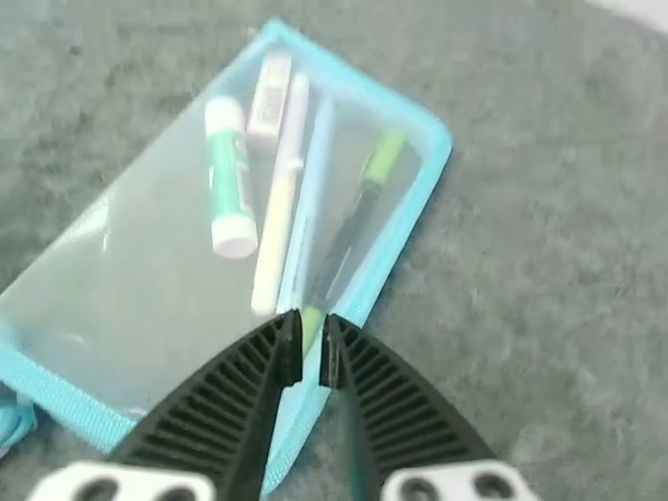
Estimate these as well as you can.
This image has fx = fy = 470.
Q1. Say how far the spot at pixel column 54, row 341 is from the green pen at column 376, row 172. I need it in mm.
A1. Approximately 172 mm.

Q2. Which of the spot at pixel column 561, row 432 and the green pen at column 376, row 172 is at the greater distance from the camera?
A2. The green pen at column 376, row 172.

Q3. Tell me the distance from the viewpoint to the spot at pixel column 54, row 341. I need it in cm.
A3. Approximately 19.5 cm.

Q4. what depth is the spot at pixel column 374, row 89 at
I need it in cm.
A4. Approximately 28.9 cm.

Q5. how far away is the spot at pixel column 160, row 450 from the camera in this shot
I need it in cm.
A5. Approximately 8.1 cm.

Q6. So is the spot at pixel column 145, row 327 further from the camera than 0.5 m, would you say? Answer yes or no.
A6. No.

